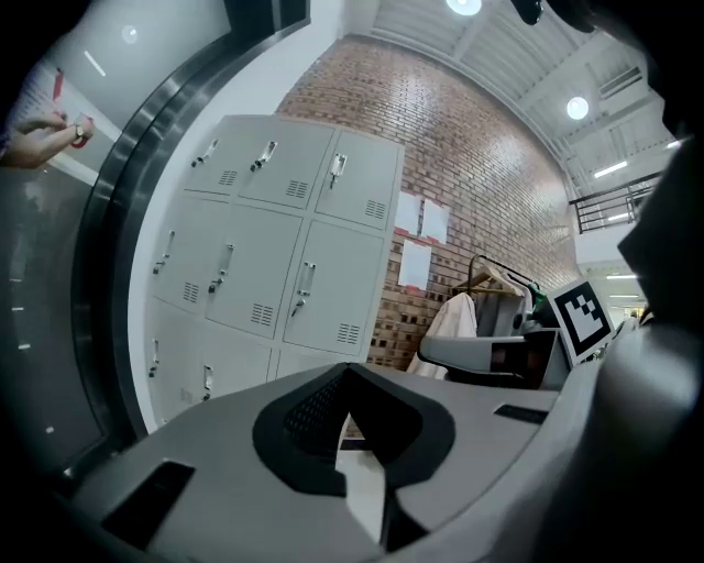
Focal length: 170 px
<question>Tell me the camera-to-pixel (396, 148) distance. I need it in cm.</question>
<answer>61.2 cm.</answer>
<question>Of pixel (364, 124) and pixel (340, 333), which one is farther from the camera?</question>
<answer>Pixel (364, 124).</answer>
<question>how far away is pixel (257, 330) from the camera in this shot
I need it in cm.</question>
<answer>48.9 cm.</answer>
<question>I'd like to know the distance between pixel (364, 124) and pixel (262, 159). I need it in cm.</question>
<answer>106.2 cm.</answer>
